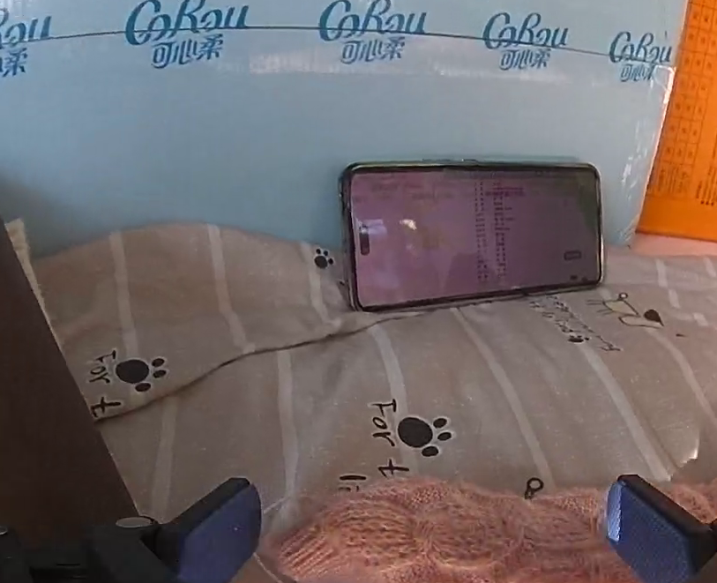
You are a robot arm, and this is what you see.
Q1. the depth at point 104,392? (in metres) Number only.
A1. 0.233

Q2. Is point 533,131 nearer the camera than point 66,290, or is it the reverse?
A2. point 66,290

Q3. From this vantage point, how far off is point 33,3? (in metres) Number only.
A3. 0.233

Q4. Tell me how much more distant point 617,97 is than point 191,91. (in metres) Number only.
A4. 0.083

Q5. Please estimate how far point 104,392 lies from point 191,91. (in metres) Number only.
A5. 0.134

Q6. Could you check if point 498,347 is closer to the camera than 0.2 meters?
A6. No

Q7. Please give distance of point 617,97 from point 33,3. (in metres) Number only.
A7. 0.318

